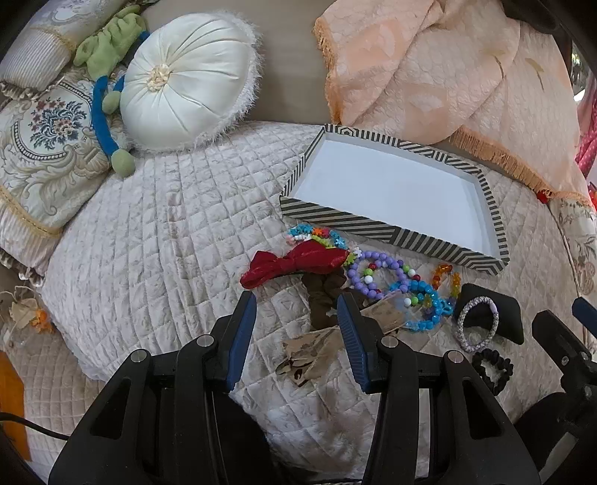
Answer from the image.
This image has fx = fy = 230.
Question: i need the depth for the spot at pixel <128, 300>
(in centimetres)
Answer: 23.8

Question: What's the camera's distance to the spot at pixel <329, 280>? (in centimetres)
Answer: 22.5

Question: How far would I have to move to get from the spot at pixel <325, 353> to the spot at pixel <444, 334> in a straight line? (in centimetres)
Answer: 14.0

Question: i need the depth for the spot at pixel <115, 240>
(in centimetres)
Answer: 30.1

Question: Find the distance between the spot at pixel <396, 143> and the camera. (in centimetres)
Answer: 37.4

